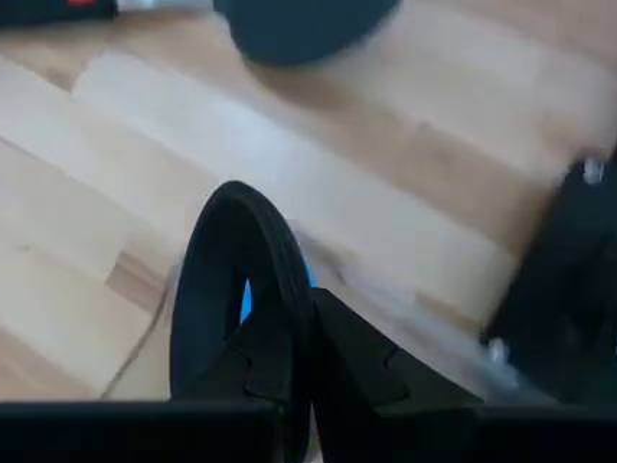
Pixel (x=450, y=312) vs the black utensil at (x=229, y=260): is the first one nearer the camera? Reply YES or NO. NO
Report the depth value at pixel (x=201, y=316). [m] 0.161 m
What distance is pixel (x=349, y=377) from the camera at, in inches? 2.6 in
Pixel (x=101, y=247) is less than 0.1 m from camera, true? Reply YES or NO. NO
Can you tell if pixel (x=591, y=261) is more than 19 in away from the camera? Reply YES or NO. NO
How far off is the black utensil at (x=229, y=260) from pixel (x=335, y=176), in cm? 13.5 cm
